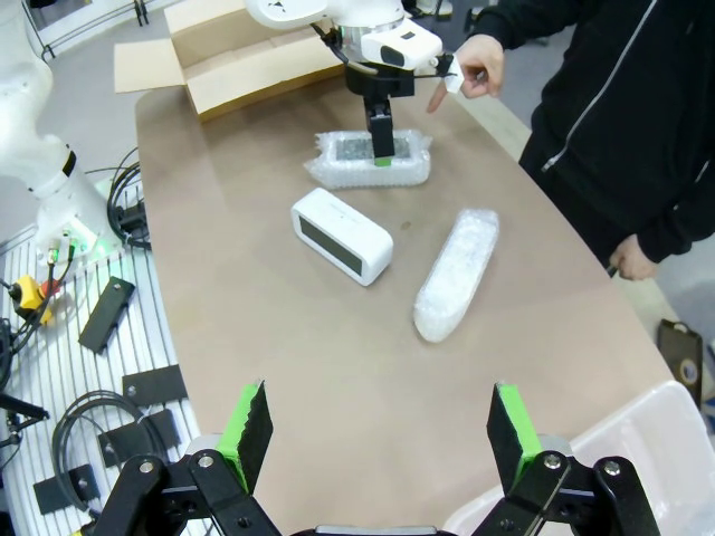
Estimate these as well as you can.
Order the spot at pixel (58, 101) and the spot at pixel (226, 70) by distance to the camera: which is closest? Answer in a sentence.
The nearer one is the spot at pixel (226, 70).
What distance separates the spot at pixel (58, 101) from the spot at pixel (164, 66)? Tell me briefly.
Just about 283.2 centimetres.
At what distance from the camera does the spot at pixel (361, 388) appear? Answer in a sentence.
The spot at pixel (361, 388) sits about 46.0 centimetres away.
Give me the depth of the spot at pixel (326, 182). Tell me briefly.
Estimated at 59.7 centimetres.
